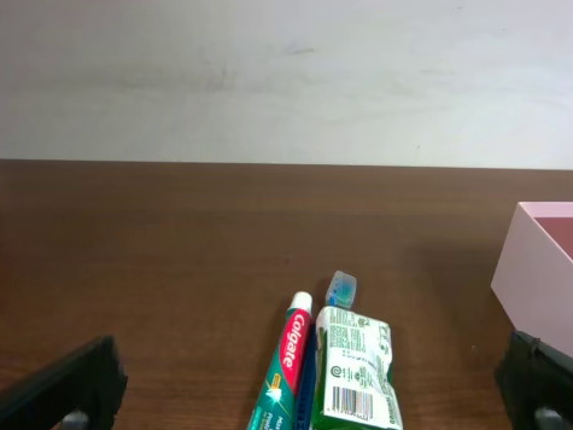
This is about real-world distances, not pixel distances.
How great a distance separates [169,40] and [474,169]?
0.49 m

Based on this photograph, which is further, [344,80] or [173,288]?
[344,80]

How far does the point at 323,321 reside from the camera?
0.27 m

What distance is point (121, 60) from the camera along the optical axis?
0.57 meters

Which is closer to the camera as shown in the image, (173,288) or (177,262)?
(173,288)

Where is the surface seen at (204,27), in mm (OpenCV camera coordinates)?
(-110, -253, 537)

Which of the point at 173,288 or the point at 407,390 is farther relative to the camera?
the point at 173,288

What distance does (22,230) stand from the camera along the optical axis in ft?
1.56

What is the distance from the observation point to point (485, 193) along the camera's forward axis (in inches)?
20.86

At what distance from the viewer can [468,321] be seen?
324 millimetres

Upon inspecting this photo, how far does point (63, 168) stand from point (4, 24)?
204 millimetres

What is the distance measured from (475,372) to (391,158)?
1.278 feet

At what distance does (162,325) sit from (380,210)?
29.0cm

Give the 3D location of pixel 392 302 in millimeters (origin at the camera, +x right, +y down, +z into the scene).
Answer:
(97, 79, 349)

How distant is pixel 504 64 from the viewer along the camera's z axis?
20.54 inches

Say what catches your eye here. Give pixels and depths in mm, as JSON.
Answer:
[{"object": "bare white wall", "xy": [314, 70], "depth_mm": 551}]

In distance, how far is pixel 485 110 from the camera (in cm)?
55.8

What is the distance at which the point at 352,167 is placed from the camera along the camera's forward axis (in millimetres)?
613
